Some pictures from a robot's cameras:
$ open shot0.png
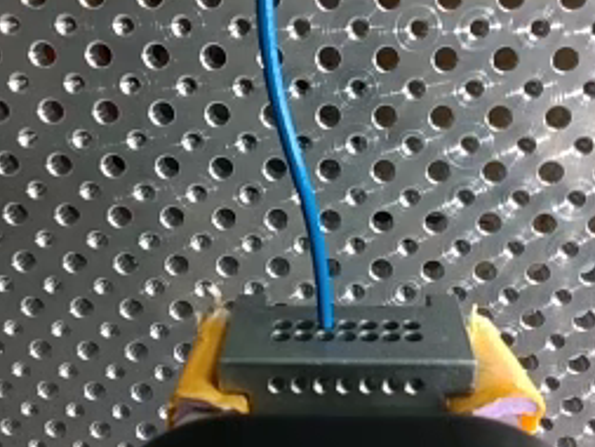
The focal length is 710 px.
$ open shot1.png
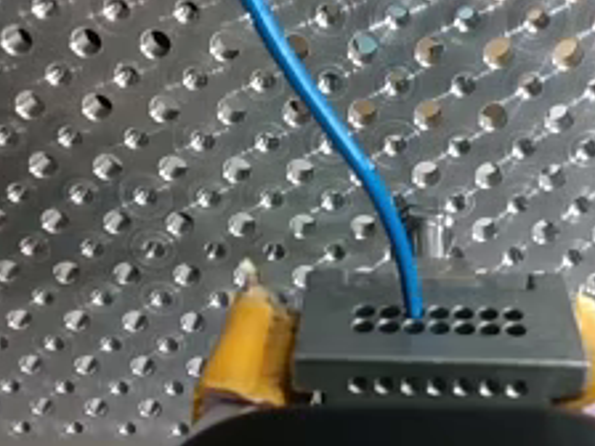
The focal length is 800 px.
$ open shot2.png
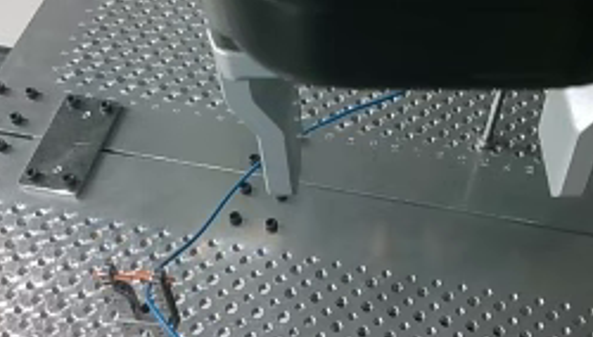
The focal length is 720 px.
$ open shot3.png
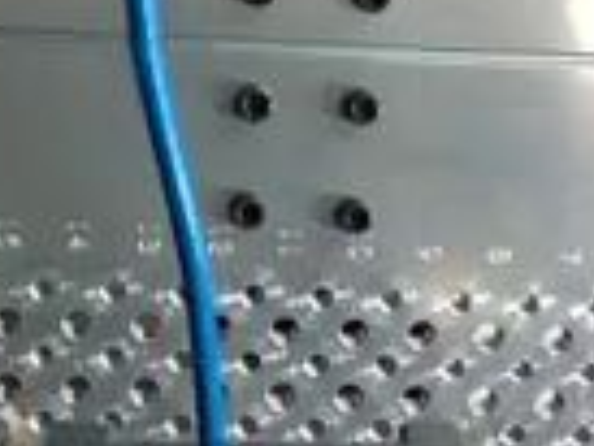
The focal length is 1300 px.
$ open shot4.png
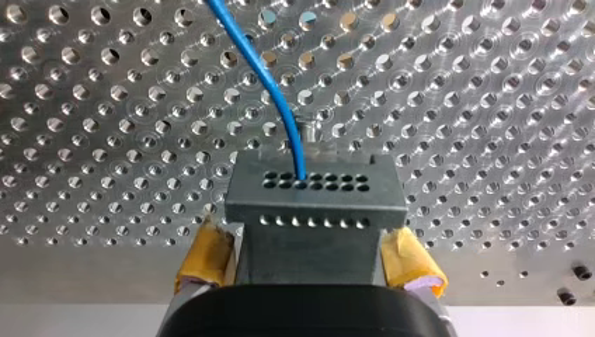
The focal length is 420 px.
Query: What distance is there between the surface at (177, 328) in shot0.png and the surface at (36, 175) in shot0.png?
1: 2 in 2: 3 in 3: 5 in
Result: 2
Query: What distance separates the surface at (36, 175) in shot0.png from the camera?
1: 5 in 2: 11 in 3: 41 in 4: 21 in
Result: 2
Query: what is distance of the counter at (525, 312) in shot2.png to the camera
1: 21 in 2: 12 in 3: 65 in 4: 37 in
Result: 1
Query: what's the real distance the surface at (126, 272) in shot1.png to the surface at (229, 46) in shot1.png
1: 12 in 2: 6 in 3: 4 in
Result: 3
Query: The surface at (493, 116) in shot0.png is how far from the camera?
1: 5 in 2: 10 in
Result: 2
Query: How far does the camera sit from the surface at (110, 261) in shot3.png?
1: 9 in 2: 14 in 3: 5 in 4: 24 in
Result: 2
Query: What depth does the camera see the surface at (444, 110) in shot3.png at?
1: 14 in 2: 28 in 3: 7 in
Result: 1
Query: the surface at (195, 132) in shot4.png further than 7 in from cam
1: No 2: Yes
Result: 2
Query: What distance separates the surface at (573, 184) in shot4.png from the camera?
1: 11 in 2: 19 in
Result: 1
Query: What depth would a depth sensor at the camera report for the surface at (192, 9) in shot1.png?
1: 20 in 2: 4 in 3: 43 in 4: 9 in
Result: 4
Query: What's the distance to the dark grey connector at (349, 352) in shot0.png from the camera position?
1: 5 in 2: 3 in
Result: 1
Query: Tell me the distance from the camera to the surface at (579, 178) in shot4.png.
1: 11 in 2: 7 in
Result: 1
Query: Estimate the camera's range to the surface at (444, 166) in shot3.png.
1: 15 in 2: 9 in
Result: 1
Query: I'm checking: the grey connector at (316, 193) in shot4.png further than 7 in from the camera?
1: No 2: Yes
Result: 1
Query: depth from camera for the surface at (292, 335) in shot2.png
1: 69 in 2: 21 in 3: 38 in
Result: 2
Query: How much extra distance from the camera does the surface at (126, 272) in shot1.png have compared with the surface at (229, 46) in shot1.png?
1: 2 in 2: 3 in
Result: 1
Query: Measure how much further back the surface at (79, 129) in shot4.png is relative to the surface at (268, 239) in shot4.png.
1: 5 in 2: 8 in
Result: 1
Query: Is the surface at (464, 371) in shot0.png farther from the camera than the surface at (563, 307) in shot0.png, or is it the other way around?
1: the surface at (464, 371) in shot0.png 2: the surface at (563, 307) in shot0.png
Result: 2
